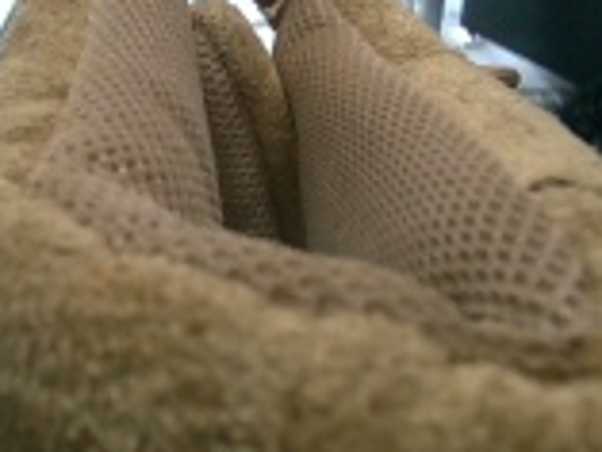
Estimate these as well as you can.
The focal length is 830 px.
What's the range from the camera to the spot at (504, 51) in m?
2.0 m
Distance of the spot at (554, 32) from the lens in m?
1.8 m
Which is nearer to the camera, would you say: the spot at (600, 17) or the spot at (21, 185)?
The spot at (21, 185)
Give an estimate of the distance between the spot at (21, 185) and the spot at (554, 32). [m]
1.9 m
